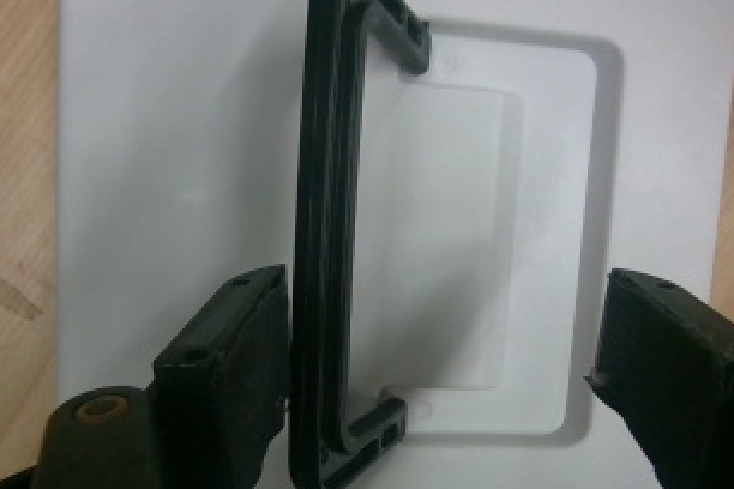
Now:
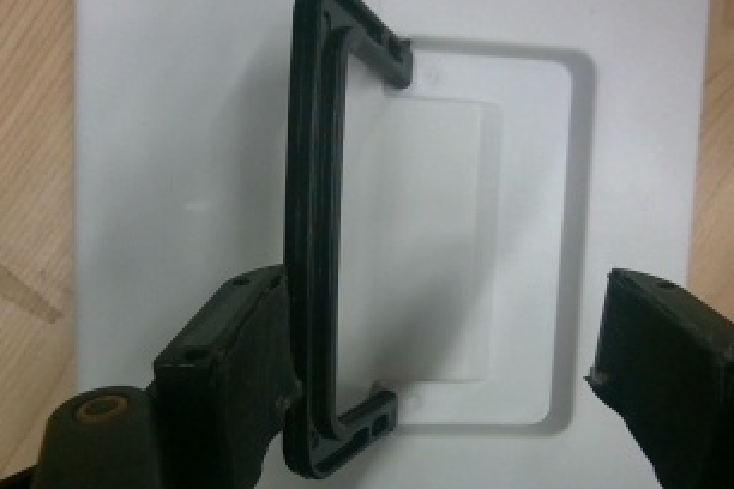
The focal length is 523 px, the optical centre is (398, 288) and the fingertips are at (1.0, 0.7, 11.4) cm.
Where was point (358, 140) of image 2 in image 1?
[370, 128]
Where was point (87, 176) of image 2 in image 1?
[71, 161]
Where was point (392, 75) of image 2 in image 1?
[409, 59]
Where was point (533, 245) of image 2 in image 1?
[552, 247]
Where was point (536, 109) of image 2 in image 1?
[559, 100]
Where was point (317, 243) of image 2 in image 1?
[331, 239]
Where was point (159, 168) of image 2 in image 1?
[152, 154]
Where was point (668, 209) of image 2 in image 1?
[693, 210]
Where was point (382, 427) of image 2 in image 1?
[391, 438]
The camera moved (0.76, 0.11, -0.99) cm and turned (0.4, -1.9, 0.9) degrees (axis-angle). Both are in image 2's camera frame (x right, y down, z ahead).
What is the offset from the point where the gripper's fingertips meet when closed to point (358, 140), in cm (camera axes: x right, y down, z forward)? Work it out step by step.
In image 1: (370, 128)
Lens distortion: small
Corrected for the turn = (370, 128) rotated by (-0.4, 1.9, -0.9) degrees = (385, 133)
Disparity in x = 385 - 358 = 27 px
Pixels from centre = 385 - 398 = -13 px
Depth = (focal length * move right - pixels from centre * move ahead) / disparity = (523 * 0.76 - (-13) * (-0.99)) / 27 = (397.48 - 12.87) / 27 = 384.61 / 27 = 14.2 cm
Right of the camera = (x - centre x) * depth / focal length = (358 - 398) * 14.2 / 523 = -1.1 cm
Down from the camera = (y - centre y) * depth / focal length = (140 - 288) * 14.2 / 523 = -4.0 cm
Offset = (right, down, depth) - fingertips = (-1.1, -4.0, 14.2) - (1.0, 0.7, 11.4) = (-2.1, -4.7, 2.8) cm
Between the fingers? no
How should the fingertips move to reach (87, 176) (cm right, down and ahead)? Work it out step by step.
In image 1: (71, 161)
Lens distortion: small
Corrected for the turn = (71, 161) rotated by (-0.4, 1.9, -0.9) degrees = (93, 172)
Disparity in x = 93 - 87 = 6 px, too small to triangulate
Depth by eye ≈ 14.6 cm
Right of the camera = (x - centre x) * depth / focal length = (87 - 398) * 14.6 / 523 = -8.7 cm
Down from the camera = (y - centre y) * depth / focal length = (176 - 288) * 14.6 / 523 = -3.1 cm
Offset = (right, down, depth) - fingertips = (-8.7, -3.1, 14.6) - (1.0, 0.7, 11.4) = (-9.7, -3.8, 3.2) cm
Between the fingers? no
